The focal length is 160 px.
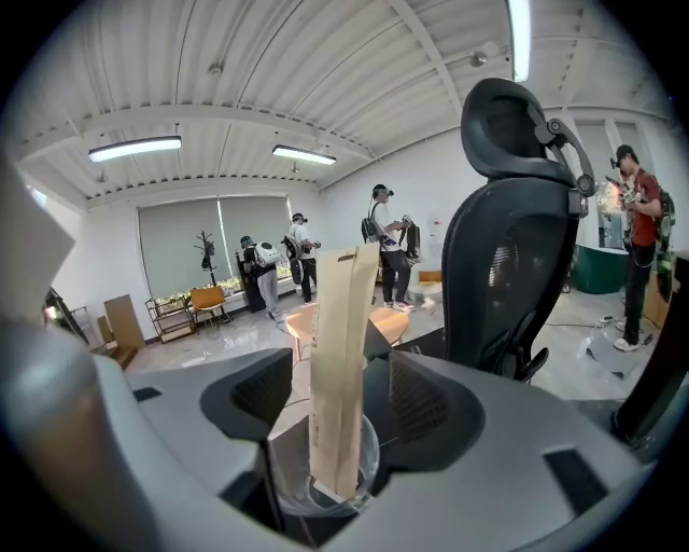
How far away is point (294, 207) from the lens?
3.957 m

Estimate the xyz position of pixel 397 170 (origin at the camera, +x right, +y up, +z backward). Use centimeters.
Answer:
(110.0, 208.7, -289.7)

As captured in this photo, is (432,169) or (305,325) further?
(432,169)

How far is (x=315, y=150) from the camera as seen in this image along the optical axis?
8.767ft

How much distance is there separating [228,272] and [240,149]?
2456mm

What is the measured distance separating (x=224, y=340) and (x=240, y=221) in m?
2.561

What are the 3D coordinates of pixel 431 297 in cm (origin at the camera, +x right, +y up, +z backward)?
(121.3, -32.5, -208.4)

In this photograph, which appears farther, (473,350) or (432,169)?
(432,169)

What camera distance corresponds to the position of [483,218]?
108 mm

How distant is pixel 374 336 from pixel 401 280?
5.594ft

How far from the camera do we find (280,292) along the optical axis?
3.694m

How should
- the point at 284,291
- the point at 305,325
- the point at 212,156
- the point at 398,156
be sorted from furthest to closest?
the point at 284,291, the point at 398,156, the point at 212,156, the point at 305,325

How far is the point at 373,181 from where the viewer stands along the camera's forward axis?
10.961ft

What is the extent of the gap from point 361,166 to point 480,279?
13.051 feet

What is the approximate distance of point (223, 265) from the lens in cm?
306.4

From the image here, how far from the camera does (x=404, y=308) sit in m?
2.096

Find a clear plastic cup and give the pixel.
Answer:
[281,492]

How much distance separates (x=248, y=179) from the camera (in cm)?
306.5

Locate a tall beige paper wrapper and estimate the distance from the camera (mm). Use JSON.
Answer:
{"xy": [342, 356], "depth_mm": 83}

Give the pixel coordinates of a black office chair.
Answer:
(518, 237)
